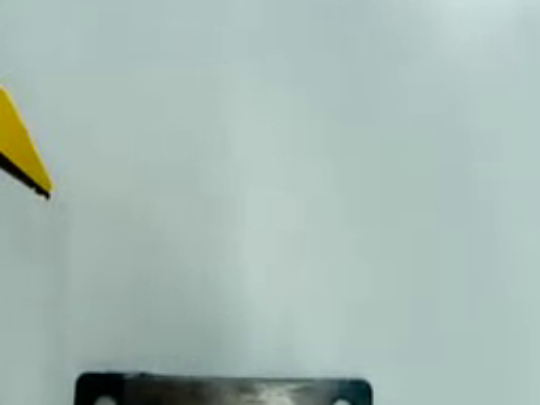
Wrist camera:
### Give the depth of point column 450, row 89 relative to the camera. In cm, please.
The camera sees point column 450, row 89 at a depth of 28.5 cm.

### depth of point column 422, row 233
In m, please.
Seen from the camera, point column 422, row 233 lies at a depth of 0.237 m.

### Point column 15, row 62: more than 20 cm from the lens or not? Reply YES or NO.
YES

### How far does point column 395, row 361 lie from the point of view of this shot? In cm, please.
Looking through the camera, point column 395, row 361 is about 20.6 cm away.

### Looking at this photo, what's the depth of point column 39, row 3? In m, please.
The camera is separated from point column 39, row 3 by 0.286 m.

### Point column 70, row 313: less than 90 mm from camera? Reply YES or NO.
NO

